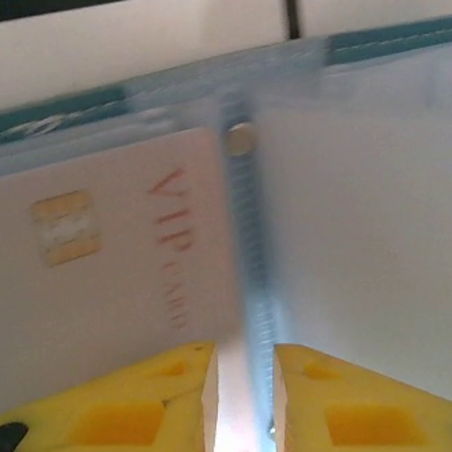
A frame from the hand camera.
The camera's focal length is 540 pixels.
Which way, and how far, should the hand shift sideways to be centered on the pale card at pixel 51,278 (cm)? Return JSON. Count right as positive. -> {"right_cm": -3.2}
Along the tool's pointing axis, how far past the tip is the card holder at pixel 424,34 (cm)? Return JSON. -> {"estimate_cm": 5.5}
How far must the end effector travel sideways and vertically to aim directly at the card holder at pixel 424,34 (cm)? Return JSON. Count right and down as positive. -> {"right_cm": 4.1, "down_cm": -4.6}
